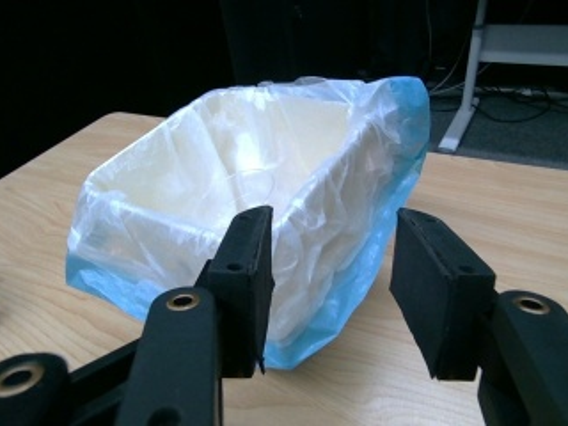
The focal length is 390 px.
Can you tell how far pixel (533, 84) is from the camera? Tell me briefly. It's 71.7 in away.
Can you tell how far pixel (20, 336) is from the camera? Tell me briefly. It's 14.2 in away.
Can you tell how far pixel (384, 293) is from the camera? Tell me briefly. It's 12.7 in away.
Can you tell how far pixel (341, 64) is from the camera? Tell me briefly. It's 75.9 in away.
